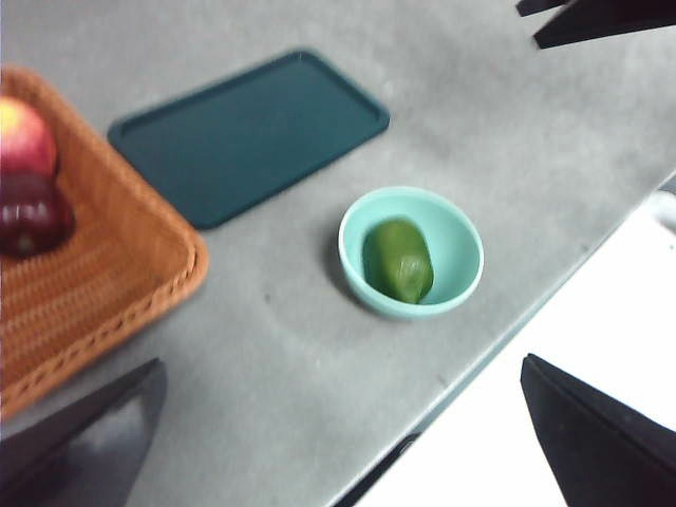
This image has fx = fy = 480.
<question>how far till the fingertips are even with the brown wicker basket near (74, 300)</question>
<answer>approximately 22.9 centimetres</answer>
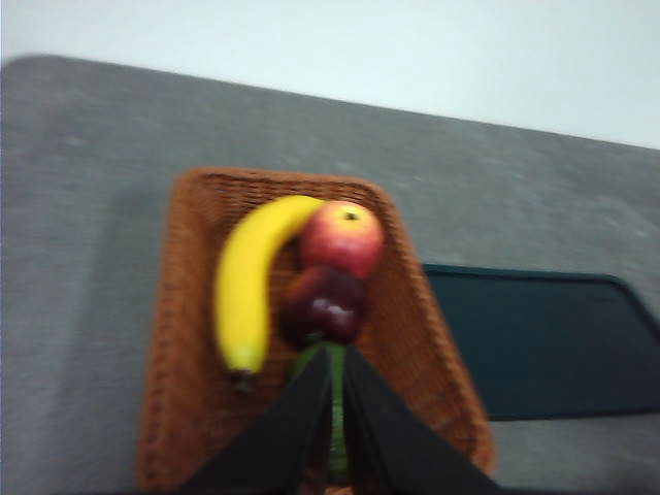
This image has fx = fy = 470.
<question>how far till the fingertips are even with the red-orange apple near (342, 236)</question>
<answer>approximately 24.4 centimetres</answer>
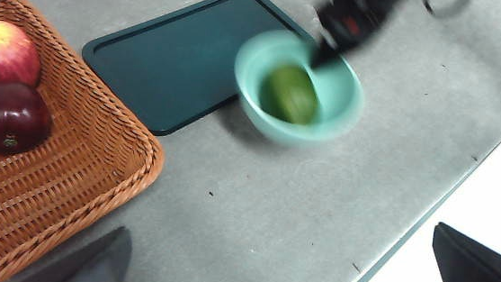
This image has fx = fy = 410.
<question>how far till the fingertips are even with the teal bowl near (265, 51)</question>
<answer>approximately 33.1 centimetres</answer>
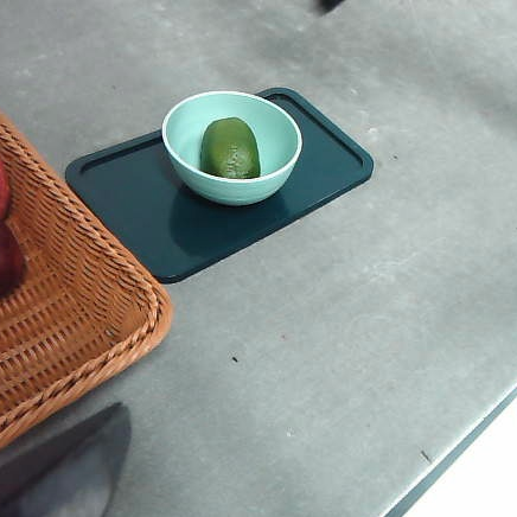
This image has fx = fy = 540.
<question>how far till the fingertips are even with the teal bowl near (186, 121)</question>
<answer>approximately 41.4 centimetres</answer>
